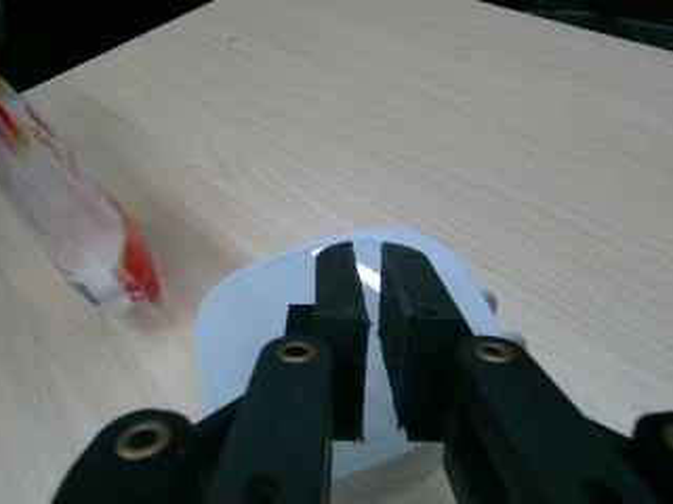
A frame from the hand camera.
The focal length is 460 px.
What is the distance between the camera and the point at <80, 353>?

Roughly 27.1 centimeters from the viewpoint.

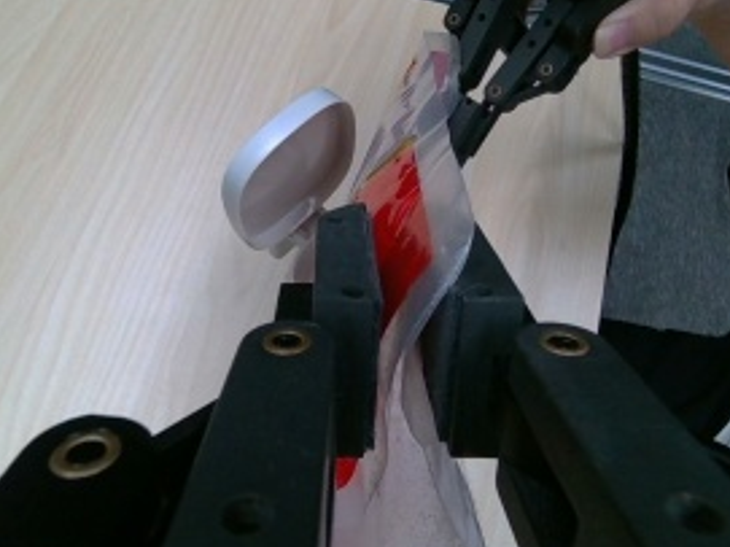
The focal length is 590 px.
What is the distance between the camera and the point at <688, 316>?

Roughly 105.5 centimeters from the viewpoint.

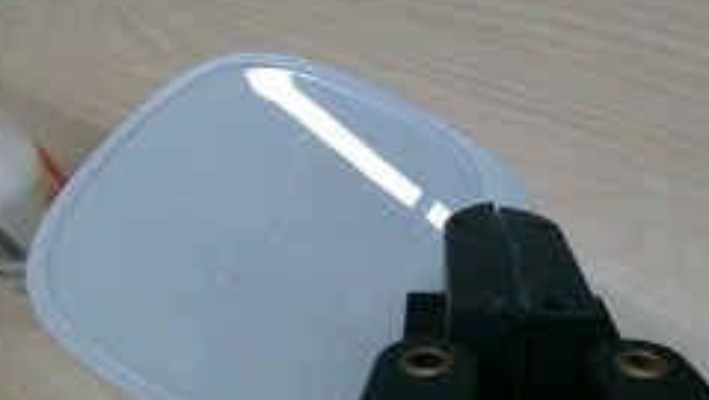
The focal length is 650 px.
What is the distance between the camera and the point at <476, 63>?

Roughly 31.4 centimeters from the viewpoint.

